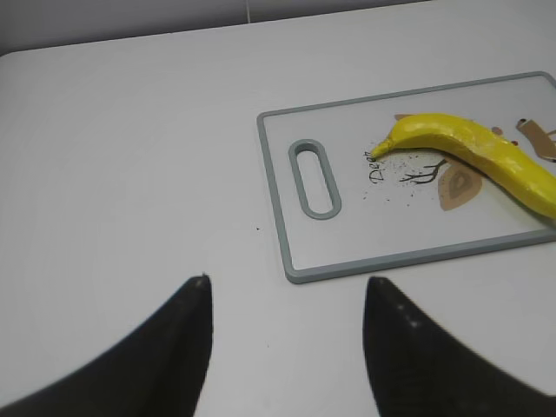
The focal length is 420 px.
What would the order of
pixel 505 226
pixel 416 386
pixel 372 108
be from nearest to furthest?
pixel 416 386 < pixel 505 226 < pixel 372 108

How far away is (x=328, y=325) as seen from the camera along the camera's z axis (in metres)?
0.35

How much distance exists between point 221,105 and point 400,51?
25.5 centimetres

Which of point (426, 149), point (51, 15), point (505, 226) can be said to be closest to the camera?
point (505, 226)

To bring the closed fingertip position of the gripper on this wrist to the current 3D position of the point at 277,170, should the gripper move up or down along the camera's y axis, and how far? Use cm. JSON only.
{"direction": "up", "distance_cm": 5.9}

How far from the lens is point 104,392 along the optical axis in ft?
0.22

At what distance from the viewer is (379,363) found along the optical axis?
0.10 metres

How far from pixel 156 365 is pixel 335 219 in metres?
0.34

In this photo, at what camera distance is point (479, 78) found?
1.752 feet

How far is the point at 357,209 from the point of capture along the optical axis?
41.5 cm

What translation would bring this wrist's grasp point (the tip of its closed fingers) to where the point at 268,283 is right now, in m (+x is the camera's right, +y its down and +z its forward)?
(-0.013, 0.045, 0.256)

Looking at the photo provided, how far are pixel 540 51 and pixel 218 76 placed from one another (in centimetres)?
42.4

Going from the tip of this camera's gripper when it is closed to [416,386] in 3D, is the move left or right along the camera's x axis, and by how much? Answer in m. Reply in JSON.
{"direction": "right", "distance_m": 0.021}

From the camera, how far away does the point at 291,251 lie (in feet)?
1.28

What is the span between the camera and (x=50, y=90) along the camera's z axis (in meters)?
0.57

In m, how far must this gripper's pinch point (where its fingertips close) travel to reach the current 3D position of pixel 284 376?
0.23

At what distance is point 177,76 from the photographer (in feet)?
1.88

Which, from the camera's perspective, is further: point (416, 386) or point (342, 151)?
point (342, 151)

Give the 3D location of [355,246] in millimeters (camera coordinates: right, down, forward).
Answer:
(69, 46, 390)

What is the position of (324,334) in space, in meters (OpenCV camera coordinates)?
(0.036, 0.112, 0.345)

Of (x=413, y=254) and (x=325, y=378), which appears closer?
(x=325, y=378)

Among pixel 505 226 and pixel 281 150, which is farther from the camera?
pixel 281 150

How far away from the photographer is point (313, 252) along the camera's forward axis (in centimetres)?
38.9

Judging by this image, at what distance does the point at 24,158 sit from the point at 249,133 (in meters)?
0.26

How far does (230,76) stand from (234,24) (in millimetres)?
162

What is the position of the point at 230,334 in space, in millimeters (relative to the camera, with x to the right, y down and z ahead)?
(-41, 113, 349)

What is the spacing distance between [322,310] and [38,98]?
18.12 inches
